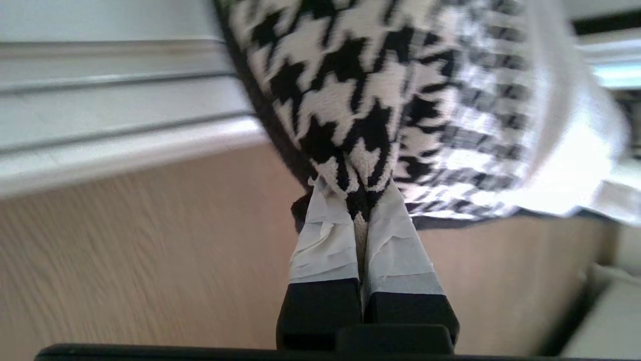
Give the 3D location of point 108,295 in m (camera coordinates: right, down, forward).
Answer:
(-0.231, 0.121, 0.340)

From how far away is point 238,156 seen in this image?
1.348 ft

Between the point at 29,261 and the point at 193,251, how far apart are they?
150mm

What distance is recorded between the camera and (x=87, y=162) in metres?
0.251

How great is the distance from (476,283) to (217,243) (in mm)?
747

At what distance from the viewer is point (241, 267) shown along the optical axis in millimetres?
437

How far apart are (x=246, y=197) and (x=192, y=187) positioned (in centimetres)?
7.1

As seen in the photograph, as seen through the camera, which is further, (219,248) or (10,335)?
(219,248)

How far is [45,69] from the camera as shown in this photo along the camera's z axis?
0.741ft

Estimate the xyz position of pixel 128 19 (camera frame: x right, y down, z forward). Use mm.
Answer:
(-155, -128, 253)

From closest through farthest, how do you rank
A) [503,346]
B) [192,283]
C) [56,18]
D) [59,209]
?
1. [56,18]
2. [59,209]
3. [192,283]
4. [503,346]

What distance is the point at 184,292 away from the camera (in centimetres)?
39.2

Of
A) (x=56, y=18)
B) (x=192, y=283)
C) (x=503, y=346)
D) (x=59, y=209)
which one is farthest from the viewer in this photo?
(x=503, y=346)

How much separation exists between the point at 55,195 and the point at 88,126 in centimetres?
10.3

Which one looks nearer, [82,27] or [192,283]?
[82,27]

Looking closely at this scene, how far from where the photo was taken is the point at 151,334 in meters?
0.374

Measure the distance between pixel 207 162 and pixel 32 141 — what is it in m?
0.173

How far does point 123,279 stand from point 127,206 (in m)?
0.081

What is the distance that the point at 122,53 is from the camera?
0.255 meters

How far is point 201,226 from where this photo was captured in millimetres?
393

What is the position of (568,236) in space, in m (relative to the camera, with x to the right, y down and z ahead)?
(0.960, 0.216, 1.273)

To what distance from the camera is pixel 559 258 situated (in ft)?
4.081

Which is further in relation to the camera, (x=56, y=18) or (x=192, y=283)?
(x=192, y=283)
